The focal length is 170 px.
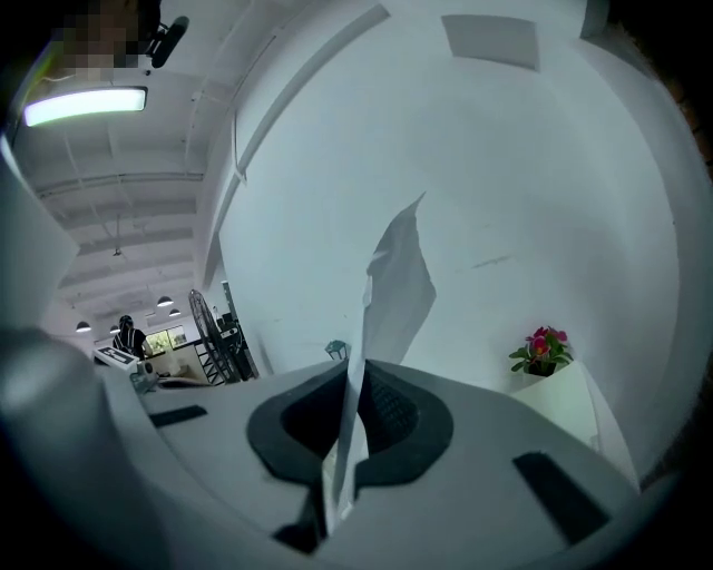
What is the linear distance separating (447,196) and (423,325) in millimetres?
336

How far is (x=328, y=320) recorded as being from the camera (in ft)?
2.177

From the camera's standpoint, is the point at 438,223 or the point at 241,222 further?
the point at 241,222

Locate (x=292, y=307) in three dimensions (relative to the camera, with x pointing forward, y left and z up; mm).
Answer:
(812, 326, -139)

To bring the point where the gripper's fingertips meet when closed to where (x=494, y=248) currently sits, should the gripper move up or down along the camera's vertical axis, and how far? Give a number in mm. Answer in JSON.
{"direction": "up", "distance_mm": 122}

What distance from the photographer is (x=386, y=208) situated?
1.461 ft

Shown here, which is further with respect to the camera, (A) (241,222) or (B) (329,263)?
(A) (241,222)

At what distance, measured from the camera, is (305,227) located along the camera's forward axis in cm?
65.4

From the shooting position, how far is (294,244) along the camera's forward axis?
28.16 inches

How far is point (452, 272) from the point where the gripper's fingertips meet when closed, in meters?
0.362

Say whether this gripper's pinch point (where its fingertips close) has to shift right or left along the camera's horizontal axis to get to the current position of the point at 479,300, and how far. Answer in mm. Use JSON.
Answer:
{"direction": "right", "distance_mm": 293}

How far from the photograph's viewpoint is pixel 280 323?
3.039ft

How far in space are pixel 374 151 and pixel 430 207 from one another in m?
0.245

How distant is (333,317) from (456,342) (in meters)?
0.433

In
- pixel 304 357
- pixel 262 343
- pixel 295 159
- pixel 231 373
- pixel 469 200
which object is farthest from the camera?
pixel 262 343

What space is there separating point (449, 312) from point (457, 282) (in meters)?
0.079

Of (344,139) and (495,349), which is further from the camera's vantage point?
(344,139)

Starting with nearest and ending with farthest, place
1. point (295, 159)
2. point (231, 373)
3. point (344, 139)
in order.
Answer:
1. point (344, 139)
2. point (295, 159)
3. point (231, 373)

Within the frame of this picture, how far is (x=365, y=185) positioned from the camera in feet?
1.532

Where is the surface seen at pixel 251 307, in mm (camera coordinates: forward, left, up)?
(1204, 843, -220)

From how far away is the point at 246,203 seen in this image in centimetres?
99.1

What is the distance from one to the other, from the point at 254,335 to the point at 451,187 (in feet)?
5.323

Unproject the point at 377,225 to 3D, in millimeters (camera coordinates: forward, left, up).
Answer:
(471, -58, 159)

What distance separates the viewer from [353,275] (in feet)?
1.804

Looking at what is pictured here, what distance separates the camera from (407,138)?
14.44 inches

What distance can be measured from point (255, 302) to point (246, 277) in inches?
8.31

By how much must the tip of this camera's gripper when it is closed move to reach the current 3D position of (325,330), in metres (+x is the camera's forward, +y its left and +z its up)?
(0.578, 0.124, -0.156)
